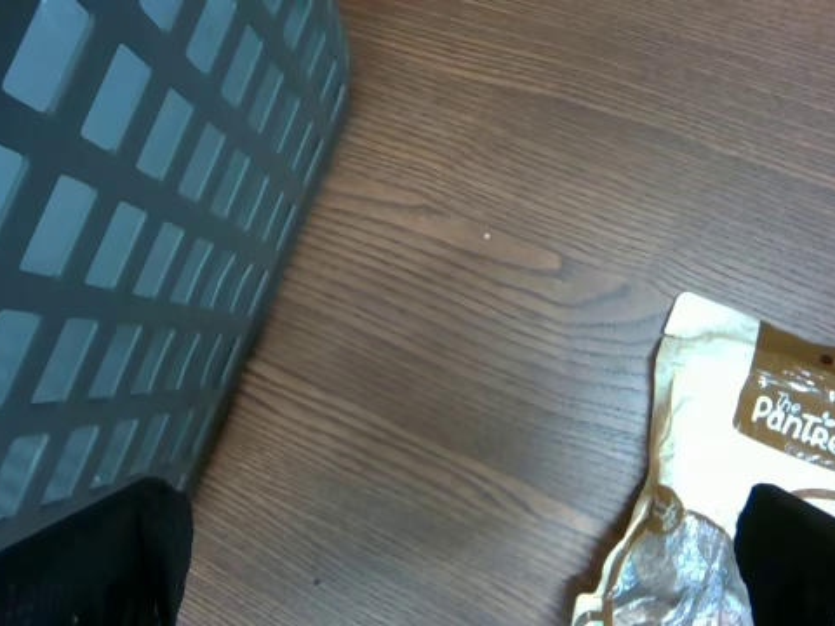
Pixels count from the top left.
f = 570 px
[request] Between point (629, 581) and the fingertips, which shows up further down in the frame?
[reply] Point (629, 581)
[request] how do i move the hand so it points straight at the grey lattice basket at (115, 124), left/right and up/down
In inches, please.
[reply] Left by 3.5 inches and up by 2.0 inches
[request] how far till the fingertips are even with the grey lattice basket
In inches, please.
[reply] Roughly 3.4 inches
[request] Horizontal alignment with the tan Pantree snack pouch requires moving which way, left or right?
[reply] Right
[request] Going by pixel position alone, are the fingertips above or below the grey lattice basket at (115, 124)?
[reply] Below
